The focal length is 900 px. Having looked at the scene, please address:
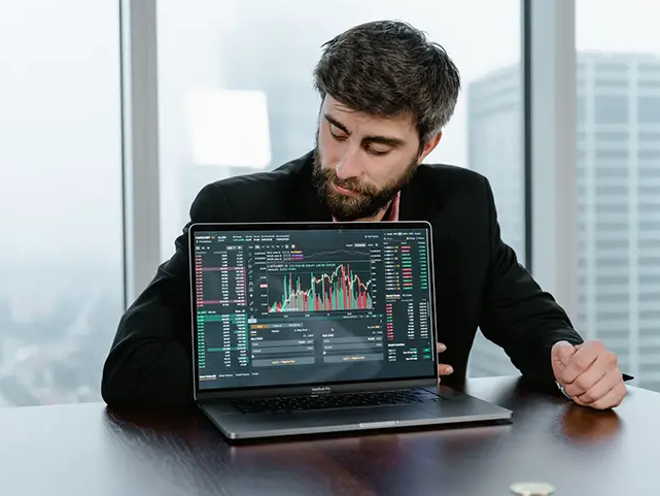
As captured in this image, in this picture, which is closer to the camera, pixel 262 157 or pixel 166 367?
pixel 166 367

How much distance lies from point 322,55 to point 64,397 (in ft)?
4.07

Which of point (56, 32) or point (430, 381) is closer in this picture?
point (430, 381)

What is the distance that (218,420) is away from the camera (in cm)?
116

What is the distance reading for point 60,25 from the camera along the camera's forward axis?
94.3 inches

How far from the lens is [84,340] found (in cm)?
247

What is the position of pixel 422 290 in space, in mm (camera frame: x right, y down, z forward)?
(140, 64, 1358)

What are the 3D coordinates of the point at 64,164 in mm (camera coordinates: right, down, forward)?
(-700, -220, 2402)

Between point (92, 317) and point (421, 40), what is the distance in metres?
1.24

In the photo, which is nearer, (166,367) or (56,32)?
(166,367)

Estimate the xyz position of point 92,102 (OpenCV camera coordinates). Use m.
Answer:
(-0.64, -0.39, 2.44)

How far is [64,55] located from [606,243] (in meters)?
1.76

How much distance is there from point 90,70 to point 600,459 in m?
1.85

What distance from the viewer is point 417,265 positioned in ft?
4.48

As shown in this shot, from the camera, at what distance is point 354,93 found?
1.65 metres

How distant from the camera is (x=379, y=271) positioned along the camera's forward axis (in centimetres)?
134

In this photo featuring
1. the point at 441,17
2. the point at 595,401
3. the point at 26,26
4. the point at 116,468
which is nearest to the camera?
the point at 116,468

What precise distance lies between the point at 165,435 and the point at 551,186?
1961 millimetres

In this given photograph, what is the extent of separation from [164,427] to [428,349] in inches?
15.9

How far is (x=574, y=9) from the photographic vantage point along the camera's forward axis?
281 centimetres

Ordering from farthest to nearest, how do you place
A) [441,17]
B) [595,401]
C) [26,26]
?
[441,17] > [26,26] > [595,401]

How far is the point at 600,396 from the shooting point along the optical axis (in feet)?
4.18

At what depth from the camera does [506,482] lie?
0.92 m
